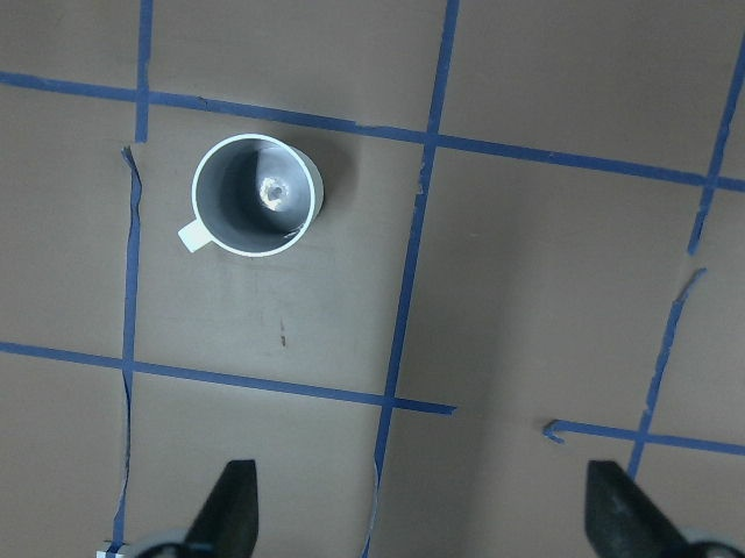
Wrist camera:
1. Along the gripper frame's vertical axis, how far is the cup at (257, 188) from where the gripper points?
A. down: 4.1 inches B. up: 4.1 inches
B
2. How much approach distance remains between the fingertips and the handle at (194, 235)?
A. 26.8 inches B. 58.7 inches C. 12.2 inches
C
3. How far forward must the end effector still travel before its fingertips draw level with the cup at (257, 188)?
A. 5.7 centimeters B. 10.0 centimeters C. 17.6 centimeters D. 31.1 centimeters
D
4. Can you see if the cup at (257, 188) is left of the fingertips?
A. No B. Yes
B
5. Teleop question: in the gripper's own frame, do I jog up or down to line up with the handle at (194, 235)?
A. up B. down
A
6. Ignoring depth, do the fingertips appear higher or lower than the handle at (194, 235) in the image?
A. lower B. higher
A
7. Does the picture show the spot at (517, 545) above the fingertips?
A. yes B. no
B
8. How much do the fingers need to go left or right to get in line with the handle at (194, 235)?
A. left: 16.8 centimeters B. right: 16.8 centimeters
A
